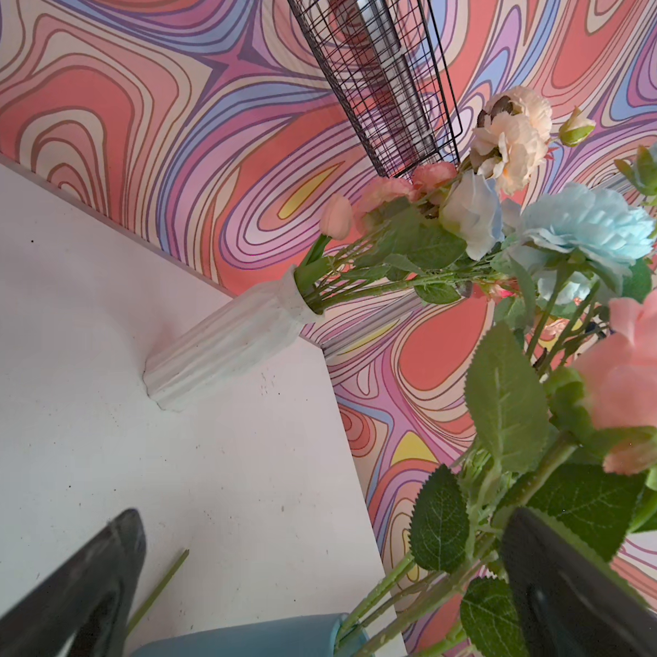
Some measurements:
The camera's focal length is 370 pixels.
(1) How wide is the faceted white vase at (x=257, y=324) from the gripper's point of view?
Solution: 2.9 inches.
(2) Checking: how far is the faceted white vase at (x=257, y=324) from my camera right now?
Solution: 16.1 inches.
